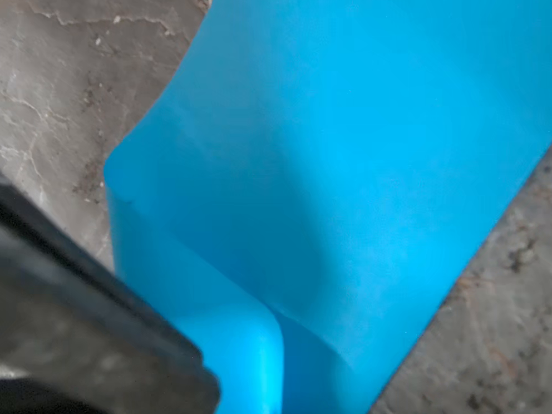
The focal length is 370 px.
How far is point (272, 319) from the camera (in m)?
0.100
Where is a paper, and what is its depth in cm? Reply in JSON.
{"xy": [374, 125], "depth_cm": 9.6}
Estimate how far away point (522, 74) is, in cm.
8.7
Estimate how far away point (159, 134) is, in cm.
11.6
